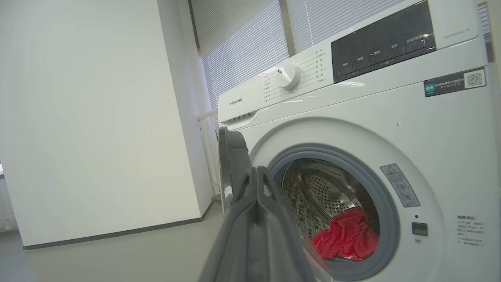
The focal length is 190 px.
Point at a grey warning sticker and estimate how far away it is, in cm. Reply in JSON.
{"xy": [399, 185], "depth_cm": 31.5}
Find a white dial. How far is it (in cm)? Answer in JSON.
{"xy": [288, 76], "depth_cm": 42.1}
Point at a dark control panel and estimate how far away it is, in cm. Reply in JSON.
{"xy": [381, 43], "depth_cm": 30.3}
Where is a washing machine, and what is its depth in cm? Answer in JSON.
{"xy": [430, 129], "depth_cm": 26.5}
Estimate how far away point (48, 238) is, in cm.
138.9
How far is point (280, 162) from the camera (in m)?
0.49
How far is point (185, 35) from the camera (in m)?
1.79
